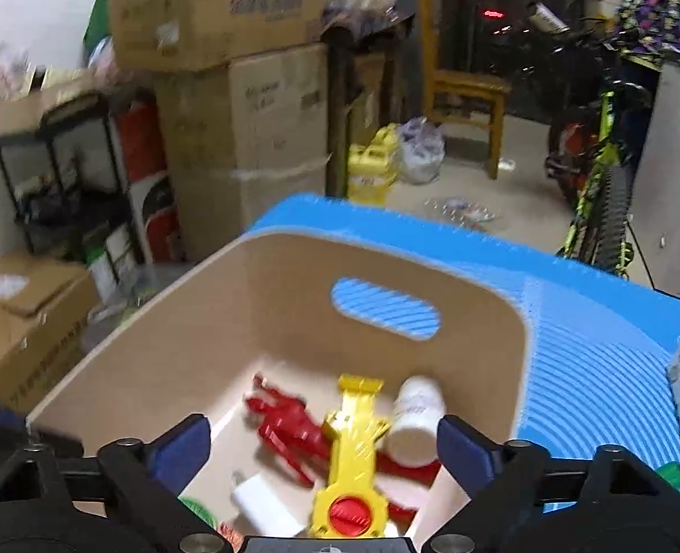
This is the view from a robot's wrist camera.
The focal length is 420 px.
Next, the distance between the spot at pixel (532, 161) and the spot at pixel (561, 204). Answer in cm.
Around 52.4 cm, point to point.

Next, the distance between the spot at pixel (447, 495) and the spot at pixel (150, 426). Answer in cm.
Around 20.4 cm, point to point.

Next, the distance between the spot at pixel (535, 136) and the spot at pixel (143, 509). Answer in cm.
Around 295.9 cm, point to point.

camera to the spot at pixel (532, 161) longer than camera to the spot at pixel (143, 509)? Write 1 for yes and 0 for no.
1

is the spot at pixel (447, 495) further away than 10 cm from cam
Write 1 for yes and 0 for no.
1

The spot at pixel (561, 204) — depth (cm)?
It's roughly 171.5 cm from the lens.

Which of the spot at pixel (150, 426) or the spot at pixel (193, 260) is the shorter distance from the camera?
The spot at pixel (150, 426) is closer.

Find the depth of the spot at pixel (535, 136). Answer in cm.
I'd say 251.4 cm.

